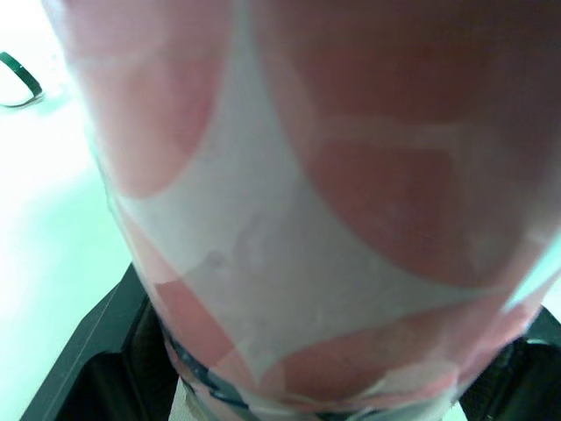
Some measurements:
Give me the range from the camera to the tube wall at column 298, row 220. 1.7 inches.
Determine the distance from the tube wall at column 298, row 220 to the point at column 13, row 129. 7.4 inches.
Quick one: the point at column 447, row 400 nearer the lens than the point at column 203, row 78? No.
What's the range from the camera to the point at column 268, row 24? 1.9 inches.
